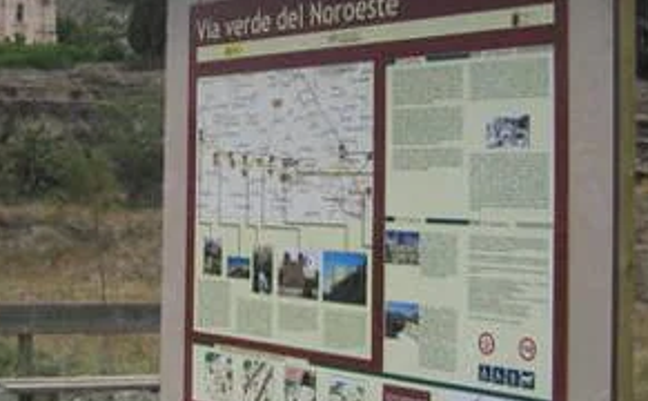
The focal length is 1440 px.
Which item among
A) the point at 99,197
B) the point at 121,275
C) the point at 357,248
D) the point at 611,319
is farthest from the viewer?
the point at 121,275

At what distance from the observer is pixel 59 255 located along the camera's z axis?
122ft

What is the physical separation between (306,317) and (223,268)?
58 centimetres

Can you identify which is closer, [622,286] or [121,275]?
[622,286]

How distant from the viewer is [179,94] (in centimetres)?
604

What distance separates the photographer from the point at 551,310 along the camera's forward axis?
14.1 feet

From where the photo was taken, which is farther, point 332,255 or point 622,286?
point 332,255

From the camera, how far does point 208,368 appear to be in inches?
228

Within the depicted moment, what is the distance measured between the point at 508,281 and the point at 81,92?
181 feet

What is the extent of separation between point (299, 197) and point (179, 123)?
0.97 meters

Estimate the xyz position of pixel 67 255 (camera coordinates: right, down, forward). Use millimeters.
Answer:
(-6645, 1430, 37123)

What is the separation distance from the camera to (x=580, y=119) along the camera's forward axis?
4244 mm

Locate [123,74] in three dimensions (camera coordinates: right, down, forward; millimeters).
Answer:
(-8901, -5587, 63441)

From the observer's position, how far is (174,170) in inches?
238

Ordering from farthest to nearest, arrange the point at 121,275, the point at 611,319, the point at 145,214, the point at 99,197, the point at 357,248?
the point at 145,214
the point at 121,275
the point at 99,197
the point at 357,248
the point at 611,319

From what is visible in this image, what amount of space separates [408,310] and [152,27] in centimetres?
6408

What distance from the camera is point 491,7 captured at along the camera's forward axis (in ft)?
14.9

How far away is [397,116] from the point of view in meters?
4.84

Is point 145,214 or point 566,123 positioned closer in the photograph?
point 566,123

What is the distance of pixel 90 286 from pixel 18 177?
21357mm

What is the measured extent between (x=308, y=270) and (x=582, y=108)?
136 centimetres

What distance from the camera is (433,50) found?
4.73m

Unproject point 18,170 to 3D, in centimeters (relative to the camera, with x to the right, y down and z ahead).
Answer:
(-1066, -103, 4974)
